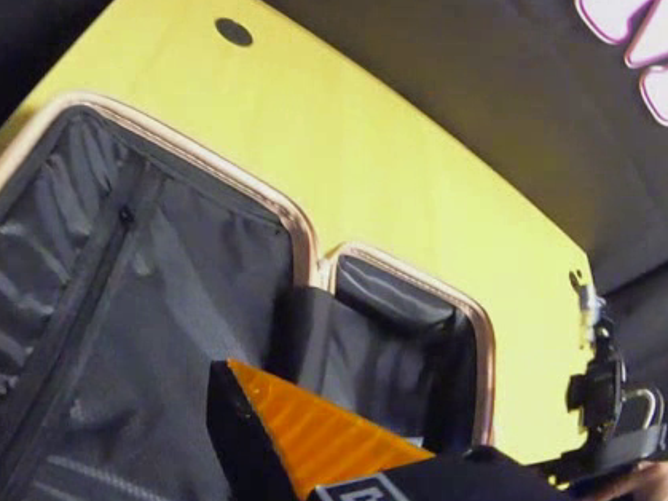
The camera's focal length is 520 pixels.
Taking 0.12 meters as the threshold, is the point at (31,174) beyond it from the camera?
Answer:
Yes
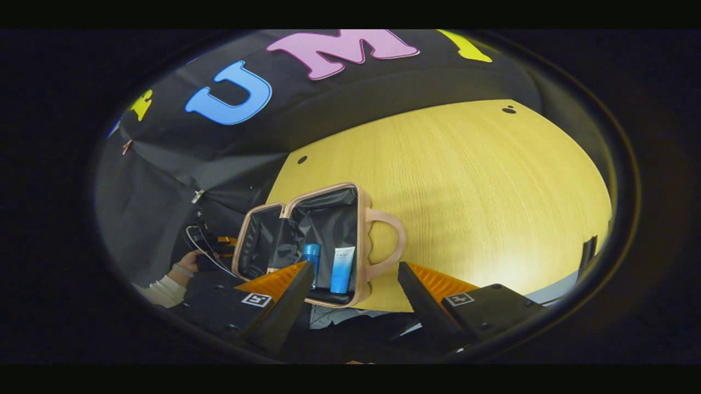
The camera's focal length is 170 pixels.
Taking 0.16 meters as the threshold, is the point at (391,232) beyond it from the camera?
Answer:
Yes
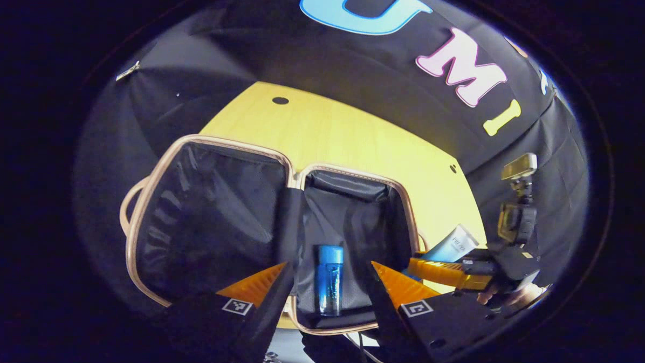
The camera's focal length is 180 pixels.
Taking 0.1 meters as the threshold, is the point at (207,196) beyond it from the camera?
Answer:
Yes
